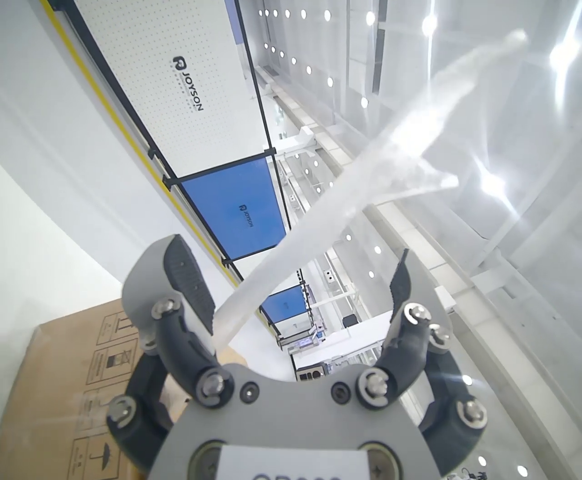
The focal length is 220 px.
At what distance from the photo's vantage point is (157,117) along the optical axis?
5.713 feet

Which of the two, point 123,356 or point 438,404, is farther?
point 123,356

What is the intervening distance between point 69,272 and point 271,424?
0.421 m

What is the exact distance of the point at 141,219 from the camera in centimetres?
156.3

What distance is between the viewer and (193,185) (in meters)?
2.262

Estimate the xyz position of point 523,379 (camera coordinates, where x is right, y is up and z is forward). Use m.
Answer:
(4.437, -2.724, 3.732)

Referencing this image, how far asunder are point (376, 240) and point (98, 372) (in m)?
6.966

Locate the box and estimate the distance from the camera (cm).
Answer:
(82, 364), 19.2 cm

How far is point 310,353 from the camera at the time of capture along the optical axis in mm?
5184

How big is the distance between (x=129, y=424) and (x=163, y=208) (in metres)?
2.213

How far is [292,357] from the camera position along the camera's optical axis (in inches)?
207.50

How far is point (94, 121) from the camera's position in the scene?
1.336 m

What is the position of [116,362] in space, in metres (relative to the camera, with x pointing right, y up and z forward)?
(-0.165, -0.113, 0.189)

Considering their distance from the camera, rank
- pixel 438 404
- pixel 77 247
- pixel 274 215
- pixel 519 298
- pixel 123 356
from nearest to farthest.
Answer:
pixel 438 404 < pixel 123 356 < pixel 77 247 < pixel 274 215 < pixel 519 298

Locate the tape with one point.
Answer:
(363, 173)

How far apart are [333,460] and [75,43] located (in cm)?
235.4

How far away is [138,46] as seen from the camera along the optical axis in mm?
1397

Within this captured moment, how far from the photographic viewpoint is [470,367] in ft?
15.694

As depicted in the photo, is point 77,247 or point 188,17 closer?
point 77,247
